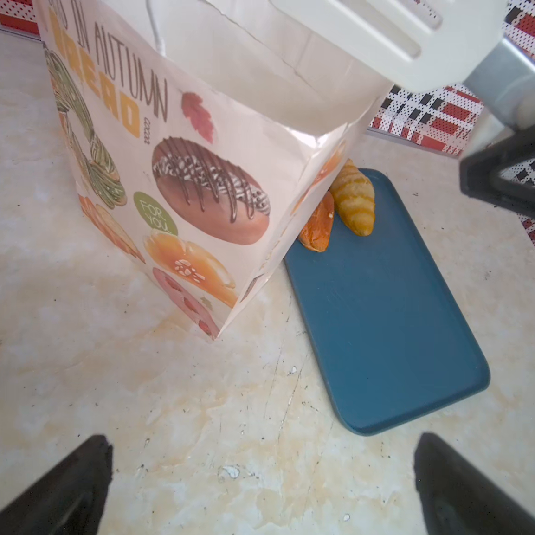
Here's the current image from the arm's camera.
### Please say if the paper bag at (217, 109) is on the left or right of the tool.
left

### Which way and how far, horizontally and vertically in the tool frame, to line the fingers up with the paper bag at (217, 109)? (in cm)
1.8 to the left, then 8.6 up

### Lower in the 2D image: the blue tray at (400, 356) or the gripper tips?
the gripper tips

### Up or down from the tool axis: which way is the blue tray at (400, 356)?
down

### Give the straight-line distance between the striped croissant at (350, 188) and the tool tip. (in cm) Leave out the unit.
44.0

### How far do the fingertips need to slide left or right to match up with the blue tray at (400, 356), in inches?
7.3 to the right

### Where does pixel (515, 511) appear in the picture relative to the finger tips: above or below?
below

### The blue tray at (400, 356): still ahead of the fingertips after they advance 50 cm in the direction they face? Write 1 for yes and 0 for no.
0

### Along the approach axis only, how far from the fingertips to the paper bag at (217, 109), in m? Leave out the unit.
0.088

